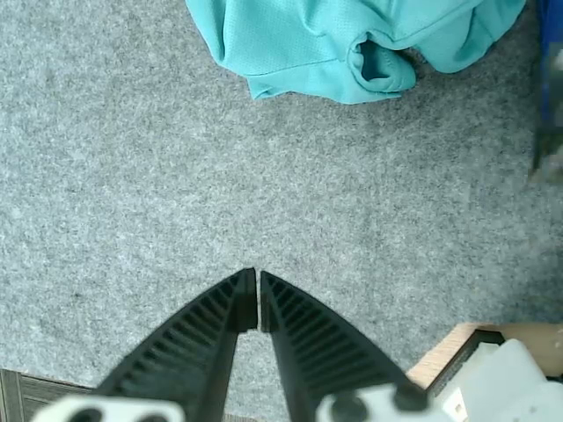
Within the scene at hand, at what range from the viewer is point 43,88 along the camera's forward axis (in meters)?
0.279

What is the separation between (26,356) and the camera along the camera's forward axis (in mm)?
327

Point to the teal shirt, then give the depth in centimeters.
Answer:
(351, 45), 17.8 centimeters

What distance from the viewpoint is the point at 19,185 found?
29.9cm

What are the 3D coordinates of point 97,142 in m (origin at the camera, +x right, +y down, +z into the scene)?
(-0.126, -0.048, 0.275)

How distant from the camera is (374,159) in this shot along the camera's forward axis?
228mm

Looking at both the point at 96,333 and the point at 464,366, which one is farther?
the point at 96,333

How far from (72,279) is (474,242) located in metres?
0.278

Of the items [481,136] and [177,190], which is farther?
[177,190]

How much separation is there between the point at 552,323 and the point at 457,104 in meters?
0.130

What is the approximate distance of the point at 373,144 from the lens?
0.743ft

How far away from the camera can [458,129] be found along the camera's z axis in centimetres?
21.4

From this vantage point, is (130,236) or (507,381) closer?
(507,381)

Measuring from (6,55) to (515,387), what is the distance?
368mm

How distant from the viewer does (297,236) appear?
0.815 ft

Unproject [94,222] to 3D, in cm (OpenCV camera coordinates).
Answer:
(-13.3, 0.8, 28.7)

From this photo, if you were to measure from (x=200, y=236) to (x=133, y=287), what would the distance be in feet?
0.224

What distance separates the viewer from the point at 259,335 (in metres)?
0.268
